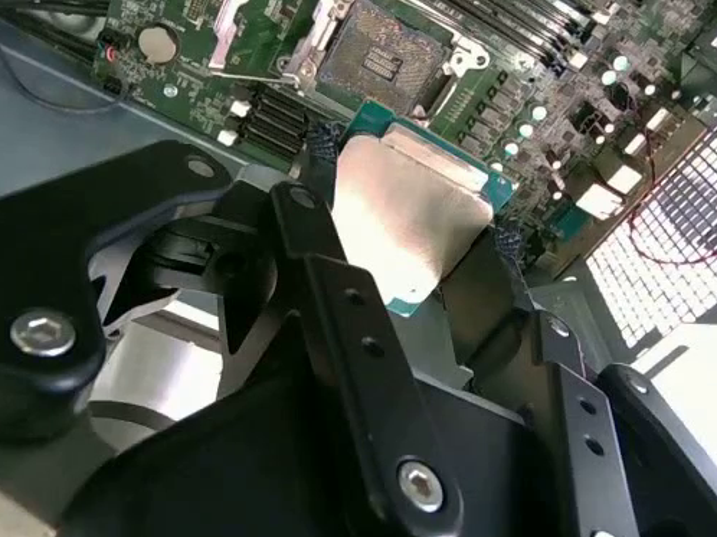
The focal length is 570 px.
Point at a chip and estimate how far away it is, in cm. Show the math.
Position in the image: (382, 61)
Opposite edges: (337, 37), (425, 85)
Size in pixels = √((425 − 337)² + (85 − 37)²) = 100 px
Physical size ≈ 5.6 cm
Depth = focal length × physical size / size in pixels = 570 × 5.6 / 100 = 31.9 cm
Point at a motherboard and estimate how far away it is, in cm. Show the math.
Position in the image: (526, 30)
Opposite edges: (97, 72), (680, 72)
Size in pixels = 680 − 97 = 583 px
Physical size ≈ 33.0 cm
Depth = focal length × physical size / size in pixels = 570 × 33.0 / 583 = 32.3 cm
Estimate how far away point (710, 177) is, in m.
0.287
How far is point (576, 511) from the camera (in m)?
0.070
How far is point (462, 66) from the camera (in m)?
0.313
